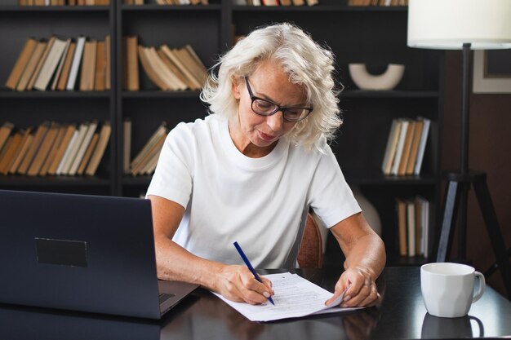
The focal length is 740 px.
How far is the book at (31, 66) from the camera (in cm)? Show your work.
Opposite edges: (43, 41), (19, 90)
Physical size ≈ 26.3 cm
Size in pixels = sqrt((43 - 19)^2 + (90 - 41)^2) = 55 px
Distance from the camera = focal length * physical size / size in pixels = 740 * 26.3 / 55 = 353.9 cm
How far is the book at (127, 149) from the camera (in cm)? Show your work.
Opposite edges: (127, 119), (126, 173)
Physical size ≈ 26.6 cm
Size in pixels = sqrt((127 - 126)^2 + (173 - 119)^2) = 54 px
Distance from the camera = focal length * physical size / size in pixels = 740 * 26.6 / 54 = 364.5 cm
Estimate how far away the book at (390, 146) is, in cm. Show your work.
Opposite edges: (397, 119), (384, 174)
Physical size ≈ 29.1 cm
Size in pixels = sqrt((397 - 384)^2 + (174 - 119)^2) = 57 px
Distance from the camera = focal length * physical size / size in pixels = 740 * 29.1 / 57 = 377.8 cm
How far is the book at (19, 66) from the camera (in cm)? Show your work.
Opposite edges: (33, 38), (8, 88)
Physical size ≈ 26.9 cm
Size in pixels = sqrt((33 - 8)^2 + (88 - 38)^2) = 56 px
Distance from the camera = focal length * physical size / size in pixels = 740 * 26.9 / 56 = 355.5 cm
